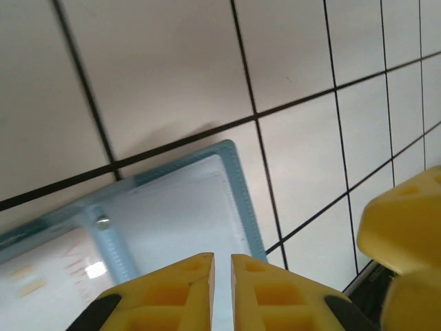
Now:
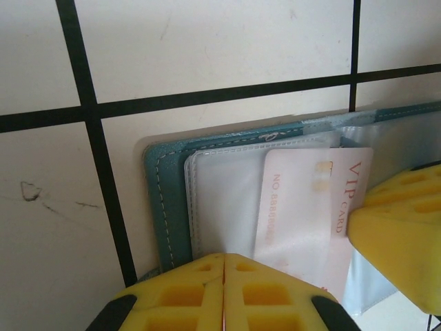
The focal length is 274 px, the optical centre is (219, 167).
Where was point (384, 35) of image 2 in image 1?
[136, 125]
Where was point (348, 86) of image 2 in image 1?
[111, 173]
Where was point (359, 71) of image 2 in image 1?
[118, 159]
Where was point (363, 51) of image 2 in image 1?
[116, 143]
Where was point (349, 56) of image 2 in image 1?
[104, 152]
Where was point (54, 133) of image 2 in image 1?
out of view
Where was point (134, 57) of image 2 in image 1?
out of view
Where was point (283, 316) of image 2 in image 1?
on the gripper
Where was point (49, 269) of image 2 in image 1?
out of view
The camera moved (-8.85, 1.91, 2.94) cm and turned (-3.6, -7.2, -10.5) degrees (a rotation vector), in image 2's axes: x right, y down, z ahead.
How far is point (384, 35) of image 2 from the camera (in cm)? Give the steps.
Match in image 1: (136, 125)
Lens distortion: small
Without the rotation = (136, 125) rotated by (3.6, 7.2, 10.5) degrees = (182, 97)
Parallax in x = 182 - 384 = -202 px
Pixels from centre = 182 - 219 = -37 px
Depth = (focal length · move right - pixels from centre · move ahead) / parallax = (274 · (-8.85) - (-37) · 2.94) / (-202) = (-2424.9 - (-108.78)) / (-202) = -2316.12 / (-202) = 11.5 cm
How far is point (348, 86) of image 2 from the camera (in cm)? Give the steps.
Match in image 1: (111, 173)
Lens distortion: small
Without the rotation = (111, 173) rotated by (3.6, 7.2, 10.5) degrees = (151, 140)
Parallax in x = 151 - 348 = -197 px
Pixels from centre = 151 - 219 = -68 px
Depth = (focal length · move right - pixels from centre · move ahead) / parallax = (274 · (-8.85) - (-68) · 2.94) / (-197) = (-2424.9 - (-199.92)) / (-197) = -2224.98 / (-197) = 11.3 cm
